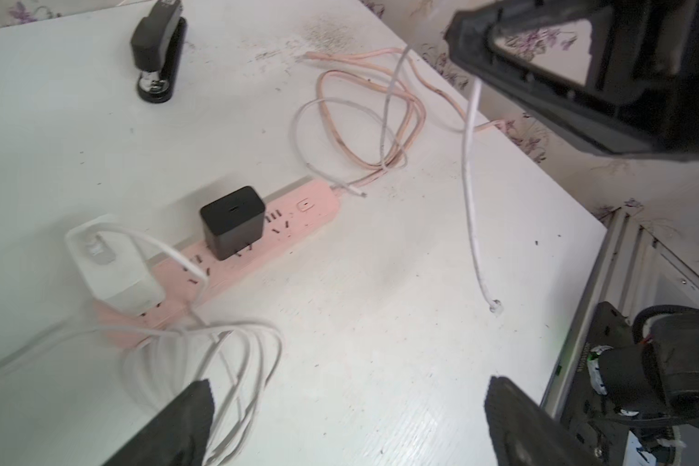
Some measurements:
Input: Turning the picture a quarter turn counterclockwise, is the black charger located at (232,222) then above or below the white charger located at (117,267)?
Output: above
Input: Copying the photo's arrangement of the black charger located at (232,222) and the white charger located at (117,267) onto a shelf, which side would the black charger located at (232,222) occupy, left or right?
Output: right
